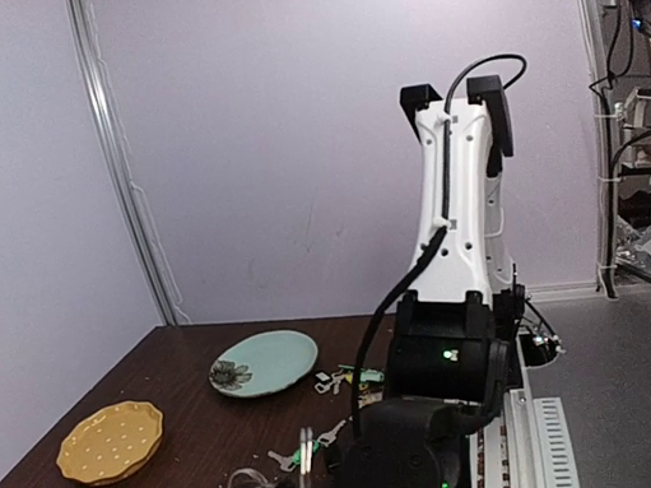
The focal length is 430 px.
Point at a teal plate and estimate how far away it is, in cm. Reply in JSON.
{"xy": [263, 365], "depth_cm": 75.6}
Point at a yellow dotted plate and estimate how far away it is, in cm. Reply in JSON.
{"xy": [110, 445], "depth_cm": 61.8}
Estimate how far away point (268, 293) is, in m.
0.977
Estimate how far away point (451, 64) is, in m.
0.651
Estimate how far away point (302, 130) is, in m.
0.789
